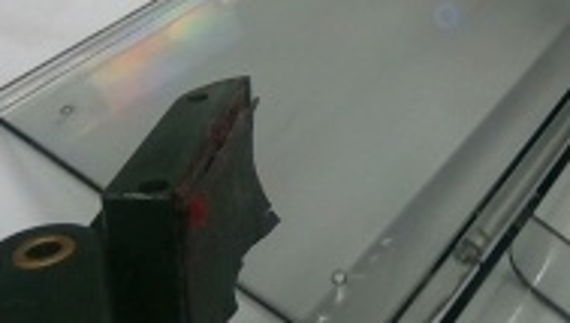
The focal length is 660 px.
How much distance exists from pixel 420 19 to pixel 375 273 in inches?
3.84

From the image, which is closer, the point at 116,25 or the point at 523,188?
the point at 523,188

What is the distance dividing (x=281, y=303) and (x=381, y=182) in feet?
0.15

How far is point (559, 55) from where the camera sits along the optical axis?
0.22 metres

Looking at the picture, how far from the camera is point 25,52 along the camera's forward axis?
7.73 inches

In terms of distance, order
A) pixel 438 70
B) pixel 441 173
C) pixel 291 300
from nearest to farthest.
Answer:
1. pixel 291 300
2. pixel 441 173
3. pixel 438 70

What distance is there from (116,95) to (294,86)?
51mm

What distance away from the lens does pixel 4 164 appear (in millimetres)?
176

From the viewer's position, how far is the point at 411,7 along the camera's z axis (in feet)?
0.74

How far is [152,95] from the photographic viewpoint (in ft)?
0.63

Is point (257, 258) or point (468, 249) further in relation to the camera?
point (257, 258)

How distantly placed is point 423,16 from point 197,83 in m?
0.08

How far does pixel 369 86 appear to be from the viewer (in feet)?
0.67

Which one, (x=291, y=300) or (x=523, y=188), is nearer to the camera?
(x=523, y=188)

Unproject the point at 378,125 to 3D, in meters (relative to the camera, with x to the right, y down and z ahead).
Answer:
(0.028, -0.011, 0.195)

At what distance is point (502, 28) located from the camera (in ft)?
0.73

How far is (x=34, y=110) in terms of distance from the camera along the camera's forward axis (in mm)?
186

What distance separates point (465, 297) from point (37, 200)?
4.28 inches

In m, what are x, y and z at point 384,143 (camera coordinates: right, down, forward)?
(0.030, -0.005, 0.191)

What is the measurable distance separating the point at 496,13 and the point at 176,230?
0.623 feet

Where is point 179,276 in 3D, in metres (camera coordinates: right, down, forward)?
(-0.011, 0.012, 0.072)

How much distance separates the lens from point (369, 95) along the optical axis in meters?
0.20

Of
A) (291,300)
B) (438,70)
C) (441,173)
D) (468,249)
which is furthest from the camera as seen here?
(438,70)
